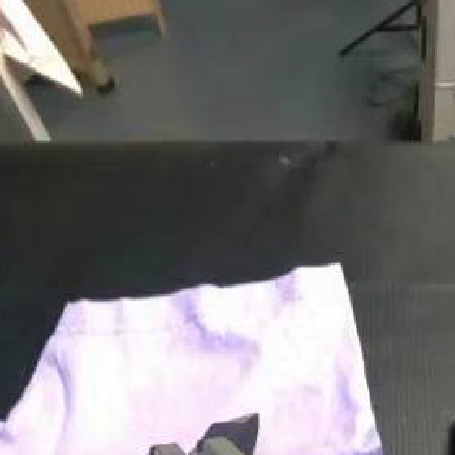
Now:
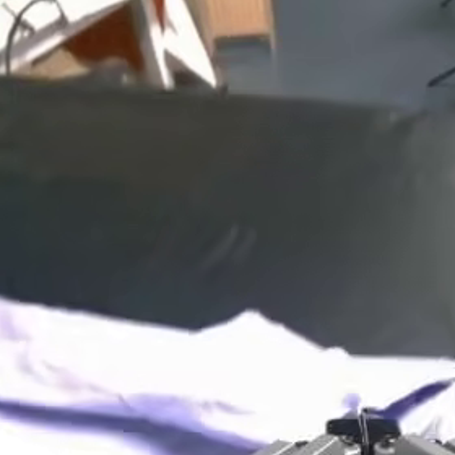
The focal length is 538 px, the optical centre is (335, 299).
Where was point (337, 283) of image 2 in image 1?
out of view
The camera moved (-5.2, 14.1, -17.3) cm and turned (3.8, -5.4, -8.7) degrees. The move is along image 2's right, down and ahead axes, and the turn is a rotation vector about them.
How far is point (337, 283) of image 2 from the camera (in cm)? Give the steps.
Same point in image 1: out of view, so can't triangulate
Depth by eye ~ 35.1 cm
